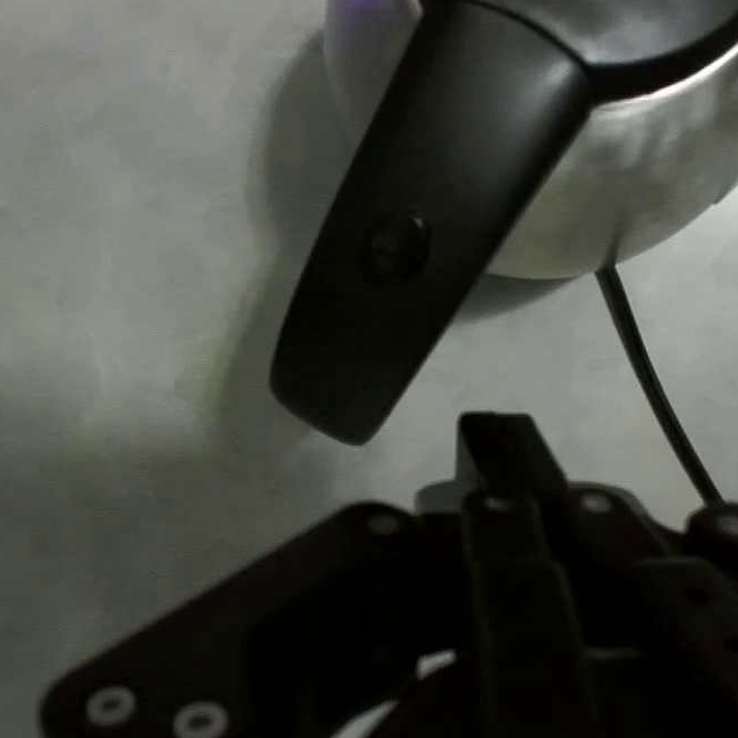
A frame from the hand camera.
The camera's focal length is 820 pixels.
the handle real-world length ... 11.1 cm
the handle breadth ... 3.7 cm
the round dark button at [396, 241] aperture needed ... 1.5 cm
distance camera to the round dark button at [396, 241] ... 18.0 cm
